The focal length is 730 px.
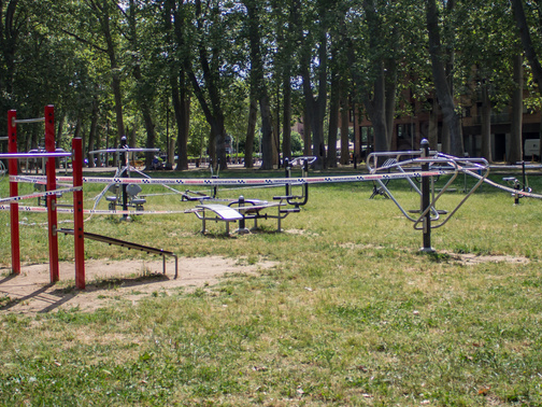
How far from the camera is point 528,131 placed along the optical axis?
2592 inches

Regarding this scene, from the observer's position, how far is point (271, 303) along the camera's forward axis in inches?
291

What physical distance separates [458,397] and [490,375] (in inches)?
20.5

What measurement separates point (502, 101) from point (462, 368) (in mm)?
45843

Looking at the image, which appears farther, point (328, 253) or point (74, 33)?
point (74, 33)

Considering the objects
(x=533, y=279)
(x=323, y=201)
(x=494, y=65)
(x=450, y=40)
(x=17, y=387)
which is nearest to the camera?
(x=17, y=387)

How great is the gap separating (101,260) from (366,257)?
382cm

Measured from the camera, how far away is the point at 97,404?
15.4ft

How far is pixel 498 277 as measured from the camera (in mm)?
8523

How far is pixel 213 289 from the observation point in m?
8.30

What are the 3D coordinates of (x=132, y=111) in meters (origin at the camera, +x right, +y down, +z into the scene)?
(-11.76, -7.89, 62.74)

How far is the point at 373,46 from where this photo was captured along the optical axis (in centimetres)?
3281

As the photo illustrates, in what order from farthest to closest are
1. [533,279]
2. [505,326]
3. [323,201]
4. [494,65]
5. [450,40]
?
[494,65] → [450,40] → [323,201] → [533,279] → [505,326]

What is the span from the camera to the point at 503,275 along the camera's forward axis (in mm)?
8642

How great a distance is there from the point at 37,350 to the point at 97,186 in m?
24.5

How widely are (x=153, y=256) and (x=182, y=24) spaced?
34.1 m

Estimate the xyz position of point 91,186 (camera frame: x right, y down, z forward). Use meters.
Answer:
(-7.22, -0.70, 30.02)

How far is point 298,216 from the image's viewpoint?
16.3 metres

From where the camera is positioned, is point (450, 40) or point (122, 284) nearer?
point (122, 284)

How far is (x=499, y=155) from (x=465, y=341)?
220 feet

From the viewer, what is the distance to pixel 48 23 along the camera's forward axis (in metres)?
48.2

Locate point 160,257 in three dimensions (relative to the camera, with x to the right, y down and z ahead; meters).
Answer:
(-1.59, 0.78, 10.75)
